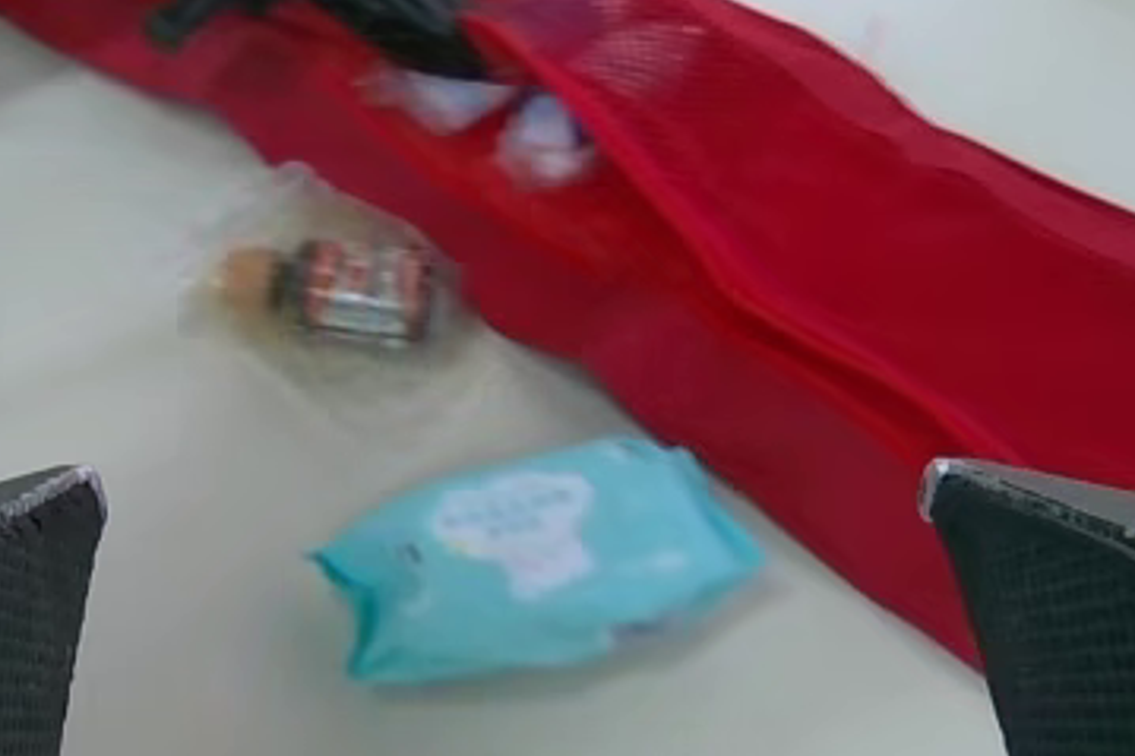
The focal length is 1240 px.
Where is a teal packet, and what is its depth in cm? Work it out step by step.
Pixel: (558, 558)
Endpoints: (352, 608), (727, 518)
Span in pixels = sqrt((727 - 352)^2 + (608 - 518)^2) = 386 px
Real span: about 9.5 cm
Depth = focal length * real span / span in pixels = 1240 * 9.5 / 386 = 30.5 cm
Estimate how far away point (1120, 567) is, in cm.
7.5
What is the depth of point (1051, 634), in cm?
8.3
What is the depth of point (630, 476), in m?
0.300
